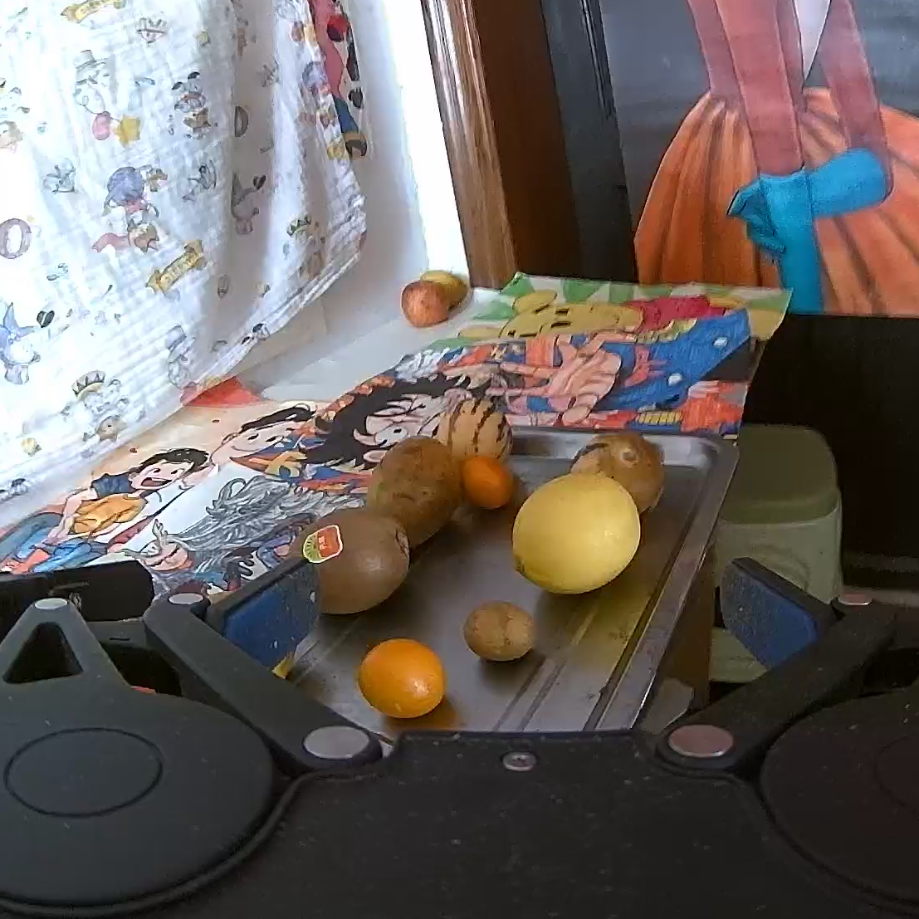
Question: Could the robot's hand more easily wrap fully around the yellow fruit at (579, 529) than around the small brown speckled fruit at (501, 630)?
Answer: no

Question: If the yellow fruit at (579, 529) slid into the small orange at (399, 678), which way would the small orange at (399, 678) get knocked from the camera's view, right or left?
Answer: left

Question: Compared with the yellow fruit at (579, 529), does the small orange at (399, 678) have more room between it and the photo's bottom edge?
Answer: no

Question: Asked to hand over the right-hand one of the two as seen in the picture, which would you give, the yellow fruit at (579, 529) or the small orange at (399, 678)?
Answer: the yellow fruit

